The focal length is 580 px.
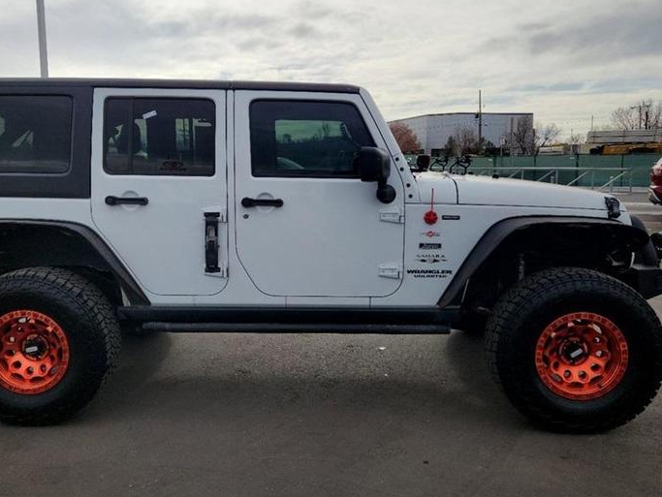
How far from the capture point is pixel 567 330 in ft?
11.2

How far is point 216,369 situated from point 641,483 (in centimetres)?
273

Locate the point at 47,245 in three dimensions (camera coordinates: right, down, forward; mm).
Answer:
(-1807, -19, 3617)

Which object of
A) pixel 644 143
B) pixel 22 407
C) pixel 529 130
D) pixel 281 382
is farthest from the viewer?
pixel 529 130

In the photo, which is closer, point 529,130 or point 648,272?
point 648,272

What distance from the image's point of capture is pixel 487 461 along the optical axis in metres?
3.07

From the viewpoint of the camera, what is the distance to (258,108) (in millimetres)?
3458

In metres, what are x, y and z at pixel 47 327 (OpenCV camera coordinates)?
(-1.66, 0.46, 3.33)

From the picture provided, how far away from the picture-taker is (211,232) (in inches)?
133

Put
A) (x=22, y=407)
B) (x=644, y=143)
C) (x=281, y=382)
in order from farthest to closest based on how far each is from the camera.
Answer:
(x=644, y=143) → (x=281, y=382) → (x=22, y=407)

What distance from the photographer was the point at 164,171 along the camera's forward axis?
339cm

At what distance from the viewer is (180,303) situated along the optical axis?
11.4 feet

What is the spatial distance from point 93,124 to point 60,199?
18.8 inches

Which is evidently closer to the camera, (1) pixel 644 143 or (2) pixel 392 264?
(2) pixel 392 264

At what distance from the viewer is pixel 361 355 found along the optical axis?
15.5 ft

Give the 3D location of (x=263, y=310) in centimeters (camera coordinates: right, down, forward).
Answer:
(-41, 37, 351)

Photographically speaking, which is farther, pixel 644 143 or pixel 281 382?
pixel 644 143

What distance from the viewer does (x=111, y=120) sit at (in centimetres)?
337

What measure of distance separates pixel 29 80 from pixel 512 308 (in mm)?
3101

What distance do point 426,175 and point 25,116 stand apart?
8.50 ft

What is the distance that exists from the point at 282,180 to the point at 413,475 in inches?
68.2

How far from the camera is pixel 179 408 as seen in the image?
362cm

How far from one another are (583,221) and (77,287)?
9.75 ft
